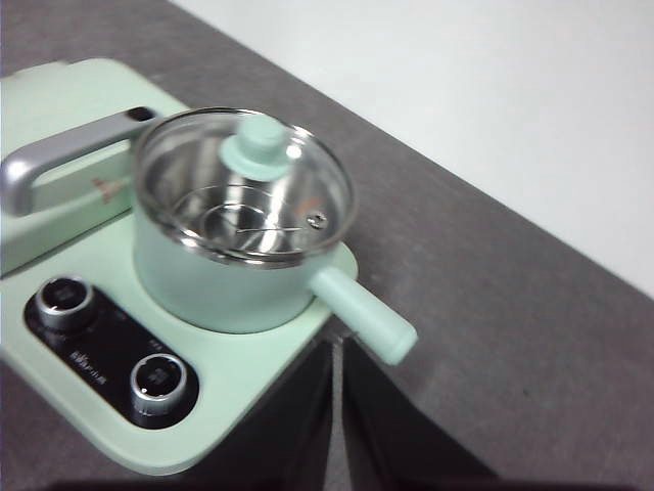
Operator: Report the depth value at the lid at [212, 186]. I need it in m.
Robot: About 0.37 meters.
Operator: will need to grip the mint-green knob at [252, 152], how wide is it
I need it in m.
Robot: About 0.04 meters, judging by the image.
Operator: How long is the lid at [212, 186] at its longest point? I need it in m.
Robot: 0.15 meters or so.
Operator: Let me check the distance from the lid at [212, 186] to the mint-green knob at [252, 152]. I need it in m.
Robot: About 0.08 meters apart.
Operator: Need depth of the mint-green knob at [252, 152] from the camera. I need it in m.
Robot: 0.30 meters or so.
